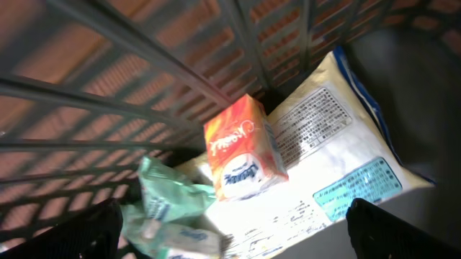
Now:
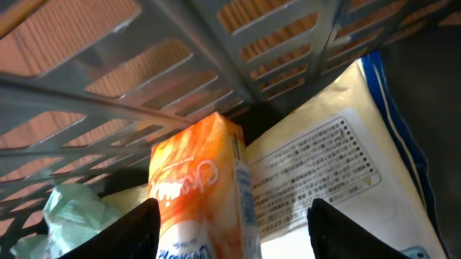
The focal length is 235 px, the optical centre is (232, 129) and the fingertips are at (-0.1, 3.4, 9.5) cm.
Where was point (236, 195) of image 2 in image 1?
[266, 137]
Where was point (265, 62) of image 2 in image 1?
[274, 59]
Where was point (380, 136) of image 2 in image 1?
[349, 95]
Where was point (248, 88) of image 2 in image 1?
[265, 77]
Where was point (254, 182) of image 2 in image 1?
[275, 135]
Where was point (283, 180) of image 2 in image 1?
[293, 130]
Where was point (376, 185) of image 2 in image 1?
[350, 124]
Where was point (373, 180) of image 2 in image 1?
[347, 121]
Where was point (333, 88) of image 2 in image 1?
[317, 71]
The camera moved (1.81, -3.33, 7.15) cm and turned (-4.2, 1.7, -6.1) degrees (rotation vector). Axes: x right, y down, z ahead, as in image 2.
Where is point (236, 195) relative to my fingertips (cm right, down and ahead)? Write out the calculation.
Match in image 1: (266, 137)
Lens distortion: small
Without the rotation = (266, 137) rotated by (4.2, -1.7, 6.1) degrees = (259, 123)
Shift in y = 123 - 195 = -72 px
Pixels from centre = 123 - 129 = -6 px
Depth = (focal length · move down - pixels from centre · move ahead) / shift = (235 · (-3.33) - (-6) · 7.15) / (-72) = (-782.55 - (-42.9)) / (-72) = -739.65 / (-72) = 10.3 cm
Right of the camera = (x - centre x) · depth / focal length = (236 - 232) · 10.3 / 235 = 0.2 cm
Down from the camera = (y - centre y) · depth / focal length = (195 - 129) · 10.3 / 235 = 2.9 cm
From the fingertips = (right, down, depth) - fingertips = (0.2, 2.9, 10.3) - (-0.1, 3.4, 9.5) = (0.3, -0.5, 0.8) cm
Would the fingertips close on that exact spot? maybe
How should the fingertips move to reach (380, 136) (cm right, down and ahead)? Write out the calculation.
Match in image 1: (349, 95)
Lens distortion: small
Without the rotation = (349, 95) rotated by (4.2, -1.7, 6.1) degrees = (346, 90)
Shift in y = 90 - 136 = -46 px
Pixels from centre = 90 - 129 = -39 px
Depth = (focal length · move down - pixels from centre · move ahead) / shift = (235 · (-3.33) - (-39) · 7.15) / (-46) = (-782.55 - (-278.85)) / (-46) = -503.7 / (-46) = 10.9 cm
Right of the camera = (x - centre x) · depth / focal length = (380 - 232) · 10.9 / 235 = 6.9 cm
Down from the camera = (y - centre y) · depth / focal length = (136 - 129) · 10.9 / 235 = 0.3 cm
From the fingertips = (right, down, depth) - fingertips = (6.9, 0.3, 10.9) - (-0.1, 3.4, 9.5) = (7.0, -3.1, 1.4) cm
Would the fingertips close on that exact spot? no
